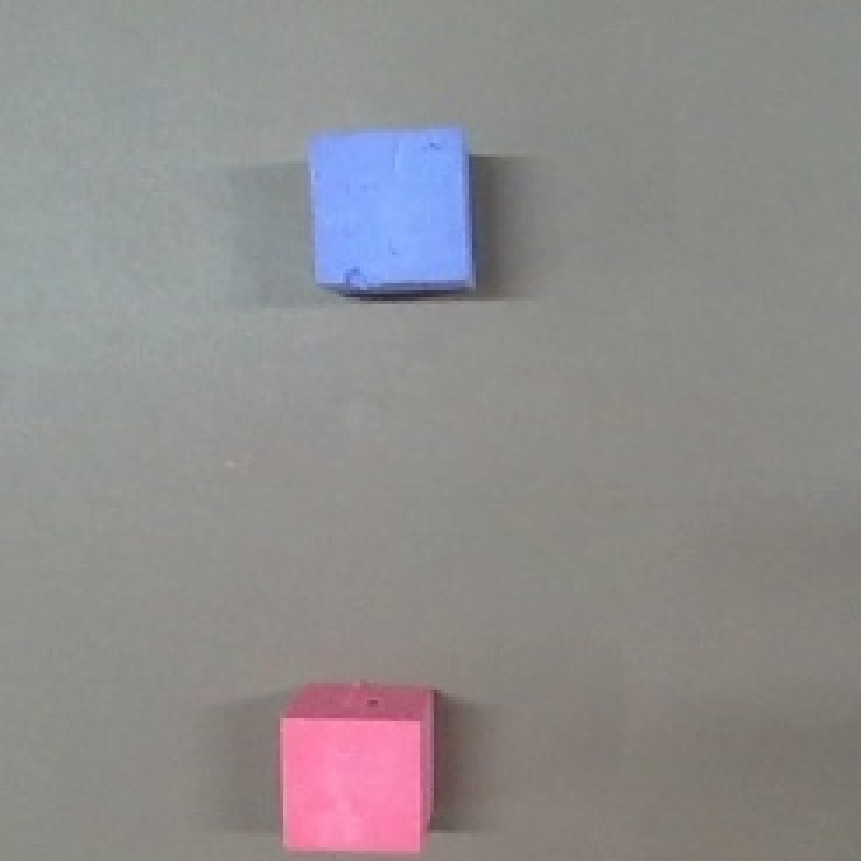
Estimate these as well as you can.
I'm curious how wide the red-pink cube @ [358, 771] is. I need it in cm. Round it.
6cm.
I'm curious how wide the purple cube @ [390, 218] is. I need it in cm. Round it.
6cm.
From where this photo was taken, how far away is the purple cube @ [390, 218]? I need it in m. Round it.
0.54m.
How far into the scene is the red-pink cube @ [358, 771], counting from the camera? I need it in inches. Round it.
23in.
